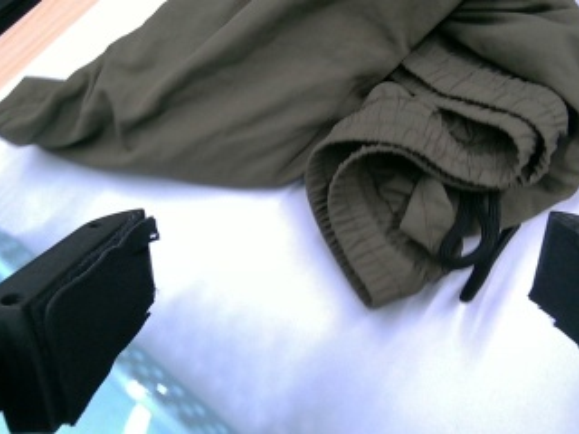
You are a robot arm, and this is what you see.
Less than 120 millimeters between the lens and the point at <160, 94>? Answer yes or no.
no
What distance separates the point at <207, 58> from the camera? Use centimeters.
approximately 22.5 centimeters
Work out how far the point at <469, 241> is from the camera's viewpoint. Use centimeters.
approximately 21.8 centimeters
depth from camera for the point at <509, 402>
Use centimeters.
approximately 18.5 centimeters
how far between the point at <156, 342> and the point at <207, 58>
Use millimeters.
approximately 164 millimeters
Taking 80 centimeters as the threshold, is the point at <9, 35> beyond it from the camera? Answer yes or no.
no
